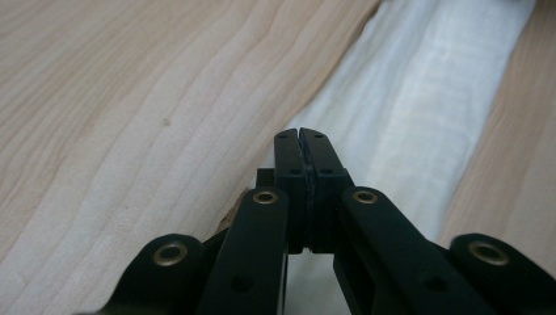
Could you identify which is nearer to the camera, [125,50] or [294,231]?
[294,231]

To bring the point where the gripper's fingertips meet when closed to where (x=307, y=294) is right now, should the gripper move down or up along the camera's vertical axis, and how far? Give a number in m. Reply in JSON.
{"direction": "down", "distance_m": 0.051}

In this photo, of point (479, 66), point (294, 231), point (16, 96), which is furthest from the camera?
point (479, 66)

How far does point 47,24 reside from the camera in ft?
0.486

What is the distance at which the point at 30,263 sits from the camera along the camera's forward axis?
109mm

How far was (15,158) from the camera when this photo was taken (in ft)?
0.403

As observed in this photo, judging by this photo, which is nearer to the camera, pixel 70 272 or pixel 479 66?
pixel 70 272

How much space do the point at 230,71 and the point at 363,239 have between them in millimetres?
111

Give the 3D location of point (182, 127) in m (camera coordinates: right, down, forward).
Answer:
(-0.044, -0.014, 0.132)

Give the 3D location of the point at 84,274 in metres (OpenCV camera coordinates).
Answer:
(-0.075, 0.045, 0.109)

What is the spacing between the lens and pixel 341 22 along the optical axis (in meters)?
0.161

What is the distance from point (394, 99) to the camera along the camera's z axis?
14.4 centimetres

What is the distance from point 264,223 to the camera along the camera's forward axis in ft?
0.219

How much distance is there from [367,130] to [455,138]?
44mm

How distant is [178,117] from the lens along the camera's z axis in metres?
0.134

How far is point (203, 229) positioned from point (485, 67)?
17.0 cm

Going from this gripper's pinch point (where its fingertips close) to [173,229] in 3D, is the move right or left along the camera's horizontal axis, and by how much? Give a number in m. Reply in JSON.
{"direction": "left", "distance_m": 0.053}

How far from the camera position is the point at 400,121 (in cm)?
14.0

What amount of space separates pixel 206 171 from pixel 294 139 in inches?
1.76

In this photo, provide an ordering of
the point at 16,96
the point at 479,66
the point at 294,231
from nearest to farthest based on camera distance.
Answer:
1. the point at 294,231
2. the point at 16,96
3. the point at 479,66

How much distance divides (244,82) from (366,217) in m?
0.099

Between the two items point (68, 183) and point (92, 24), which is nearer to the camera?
point (68, 183)

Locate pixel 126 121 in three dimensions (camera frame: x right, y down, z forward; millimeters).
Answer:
(-71, -17, 132)

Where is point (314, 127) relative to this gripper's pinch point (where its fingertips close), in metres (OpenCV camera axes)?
(0.007, -0.016, 0.025)

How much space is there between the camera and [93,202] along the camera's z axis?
4.66 inches

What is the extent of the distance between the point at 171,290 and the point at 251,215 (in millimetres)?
24

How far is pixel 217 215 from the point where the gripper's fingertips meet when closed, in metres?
0.043
